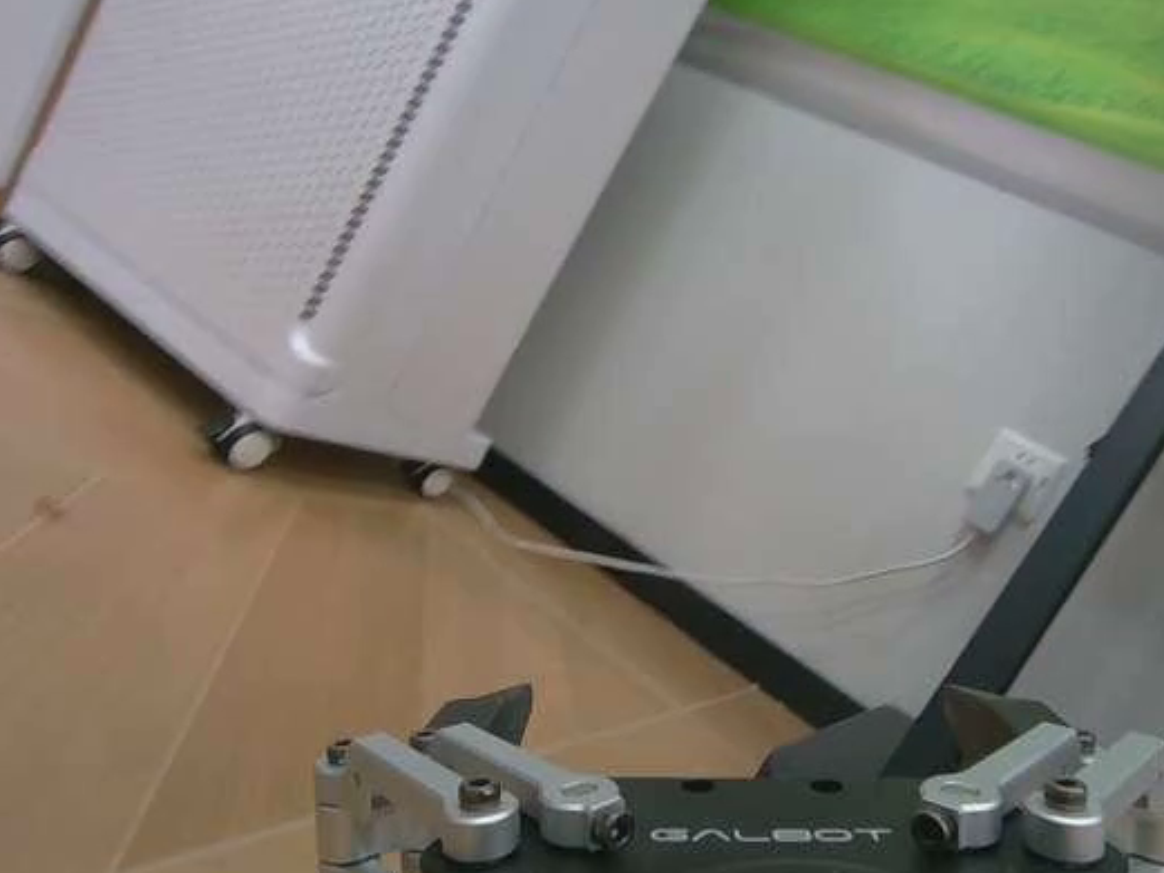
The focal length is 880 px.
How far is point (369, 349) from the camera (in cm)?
87.9
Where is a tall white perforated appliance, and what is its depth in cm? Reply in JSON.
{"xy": [329, 173], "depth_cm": 83.1}
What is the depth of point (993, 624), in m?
0.741
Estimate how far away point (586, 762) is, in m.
0.693
